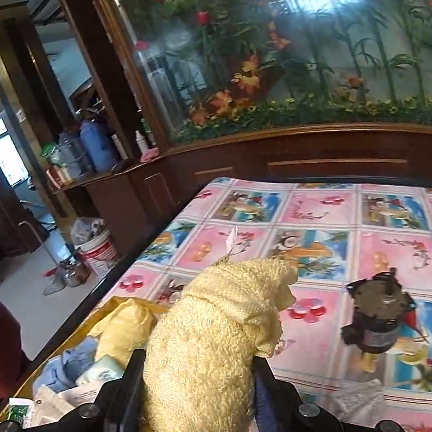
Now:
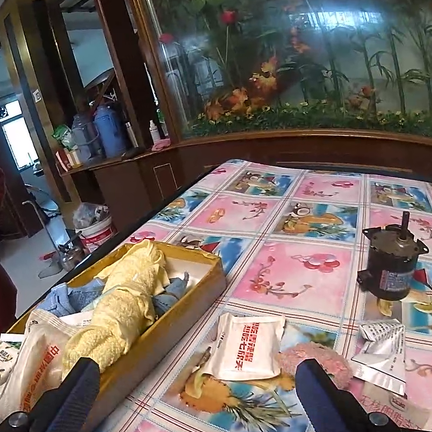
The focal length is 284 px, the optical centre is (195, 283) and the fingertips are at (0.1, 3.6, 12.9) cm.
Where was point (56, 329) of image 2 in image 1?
[56, 407]
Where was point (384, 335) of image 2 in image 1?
[359, 406]
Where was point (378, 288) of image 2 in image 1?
[363, 344]
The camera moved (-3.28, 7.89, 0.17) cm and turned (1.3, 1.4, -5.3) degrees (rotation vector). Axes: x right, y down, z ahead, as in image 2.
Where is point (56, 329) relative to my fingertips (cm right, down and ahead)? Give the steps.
Match in image 1: (56, 407)
Lens distortion: too large to triangulate
Depth ≈ 23.7 cm
Right of the camera ≈ -12.9 cm
Down from the camera ≈ 4.2 cm
Offset = (right, down, depth) − fingertips = (-12.9, 4.2, 23.7) − (0.1, 3.6, 12.9) = (-13.0, 0.6, 10.8) cm
Between the fingers? no
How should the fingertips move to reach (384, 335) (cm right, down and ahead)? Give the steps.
Match in image 1: (359, 406)
Lens distortion: too large to triangulate
Depth ≈ 19.7 cm
Right of the camera ≈ 15.9 cm
Down from the camera ≈ 4.4 cm
Offset = (right, down, depth) − fingertips = (15.9, 4.4, 19.7) − (0.1, 3.6, 12.9) = (15.8, 0.8, 6.8) cm
Between the fingers? no
